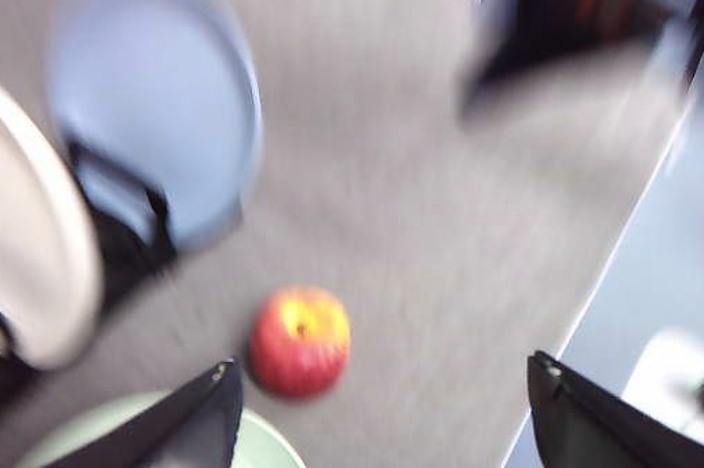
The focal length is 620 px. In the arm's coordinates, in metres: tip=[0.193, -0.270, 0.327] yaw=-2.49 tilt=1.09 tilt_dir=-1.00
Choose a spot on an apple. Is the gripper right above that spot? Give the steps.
Apple: at (302, 342)
Going straight down, the gripper lands: below the image
Gap right in the image ≈ -0.020 m
Gap up in the image ≈ 0.167 m
Image right, in the arm's axes = (cos(yaw), sin(yaw)) = (cos(-2.49), sin(-2.49)) = (-0.795, -0.606)
Image up, in the arm's axes = (-sin(yaw), cos(yaw)) = (0.606, -0.795)
Move = gap right × image right + gap up × image up = -0.020 × (-0.795, -0.606) + 0.167 × (0.606, -0.795) = (0.117, -0.121) m
Goal = tip + move = (0.193, -0.270) + (0.117, -0.121) = (0.310, -0.391) m
Length of the move = √(0.117² + (-0.121)²) = 0.168 m
Lined up (within 0.02 m)? 0.168 ≥ 0.02, so no
